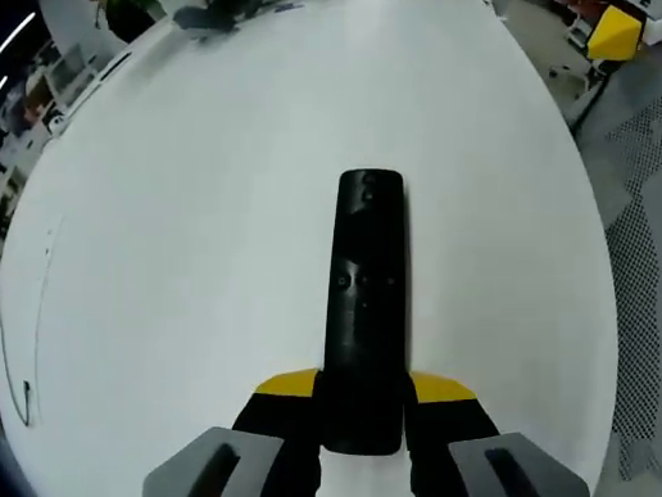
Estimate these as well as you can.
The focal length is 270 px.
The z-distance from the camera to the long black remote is 10 centimetres.
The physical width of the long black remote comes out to 4 centimetres.
